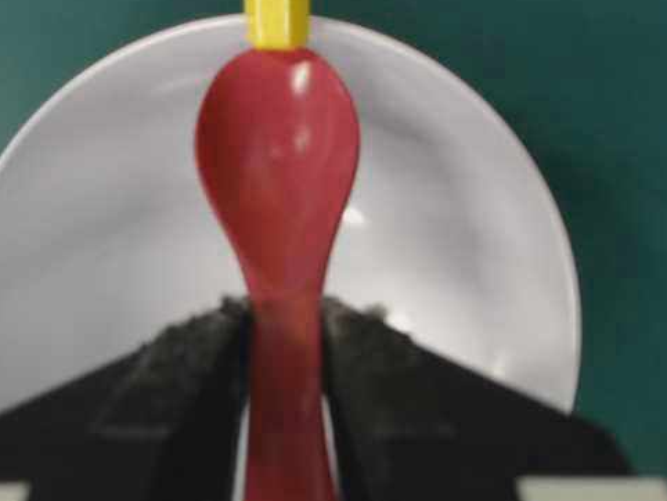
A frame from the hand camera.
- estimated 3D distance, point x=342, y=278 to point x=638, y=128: 4 in
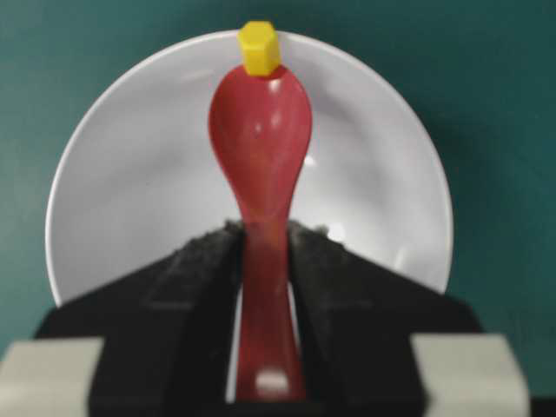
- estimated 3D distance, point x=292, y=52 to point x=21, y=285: 7 in
